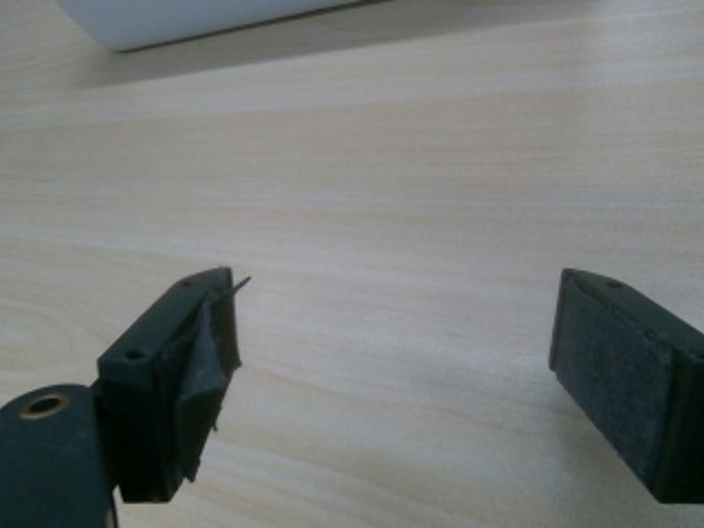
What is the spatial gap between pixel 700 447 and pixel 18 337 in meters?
0.246

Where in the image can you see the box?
(181,16)

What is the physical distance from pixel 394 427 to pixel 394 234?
0.209ft

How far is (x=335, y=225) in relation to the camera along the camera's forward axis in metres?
0.175

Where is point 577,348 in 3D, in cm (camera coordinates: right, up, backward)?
(3.9, -1.5, -8.2)

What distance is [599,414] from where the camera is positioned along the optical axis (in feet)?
0.247

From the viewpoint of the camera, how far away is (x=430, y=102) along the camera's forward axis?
0.613 feet

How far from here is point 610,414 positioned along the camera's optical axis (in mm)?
73

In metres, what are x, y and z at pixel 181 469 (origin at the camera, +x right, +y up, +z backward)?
(-0.026, -0.031, -0.073)

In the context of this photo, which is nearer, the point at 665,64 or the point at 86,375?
the point at 665,64

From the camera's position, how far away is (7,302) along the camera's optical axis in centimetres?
22.7

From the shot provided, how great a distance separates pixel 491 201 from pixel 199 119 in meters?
0.159

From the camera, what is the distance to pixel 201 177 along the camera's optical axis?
0.714 ft

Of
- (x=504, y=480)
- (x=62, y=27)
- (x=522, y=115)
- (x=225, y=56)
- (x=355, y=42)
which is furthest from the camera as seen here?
(x=62, y=27)

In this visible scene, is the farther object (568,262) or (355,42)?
(355,42)

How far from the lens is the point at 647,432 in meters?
0.064

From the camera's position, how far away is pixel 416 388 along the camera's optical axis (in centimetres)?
13.5

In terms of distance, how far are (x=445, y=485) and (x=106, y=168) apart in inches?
8.98
